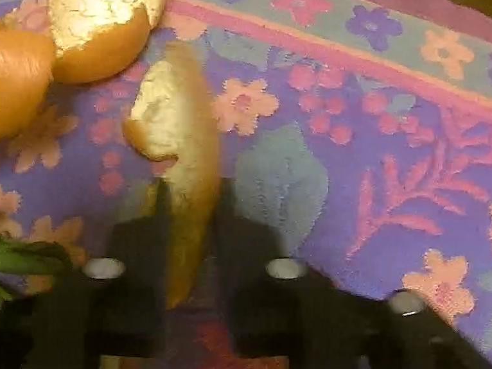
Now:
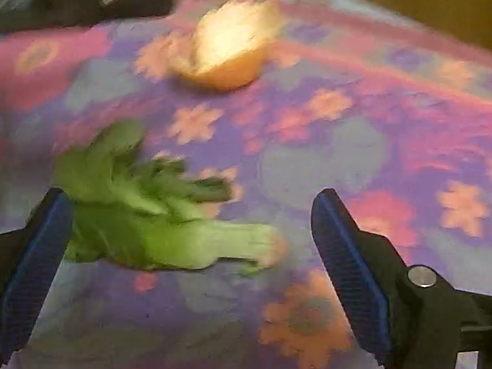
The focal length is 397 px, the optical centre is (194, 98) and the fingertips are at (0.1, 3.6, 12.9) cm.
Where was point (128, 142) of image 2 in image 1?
out of view
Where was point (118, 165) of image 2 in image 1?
out of view
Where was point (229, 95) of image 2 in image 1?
[93, 90]
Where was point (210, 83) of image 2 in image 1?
[64, 72]
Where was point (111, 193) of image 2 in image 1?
out of view
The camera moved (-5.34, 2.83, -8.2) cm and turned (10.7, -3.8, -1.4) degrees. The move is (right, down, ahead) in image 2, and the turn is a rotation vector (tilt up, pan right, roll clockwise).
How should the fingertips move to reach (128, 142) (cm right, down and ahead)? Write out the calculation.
In image 1: out of view, so can't triangulate
Depth by eye ≈ 18.8 cm
Right of the camera = (x − centre x) × depth ÷ focal length = (128 − 194) × 18.8 ÷ 397 = -3.1 cm
Down from the camera = (y − centre y) × depth ÷ focal length = (142 − 98) × 18.8 ÷ 397 = 2.1 cm
From the fingertips = (right, down, depth) − fingertips = (-3.1, 2.1, 18.8) − (0.1, 3.6, 12.9) = (-3.2, -1.5, 5.9) cm
Would the fingertips close on that exact spot? no
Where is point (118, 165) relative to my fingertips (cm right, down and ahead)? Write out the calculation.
In image 1: out of view, so can't triangulate
Depth by eye ≈ 17.7 cm
Right of the camera ≈ -3.5 cm
Down from the camera ≈ 3.1 cm
From the fingertips = (right, down, depth) − fingertips = (-3.5, 3.1, 17.7) − (0.1, 3.6, 12.9) = (-3.6, -0.5, 4.8) cm
Would the fingertips close on that exact spot? no
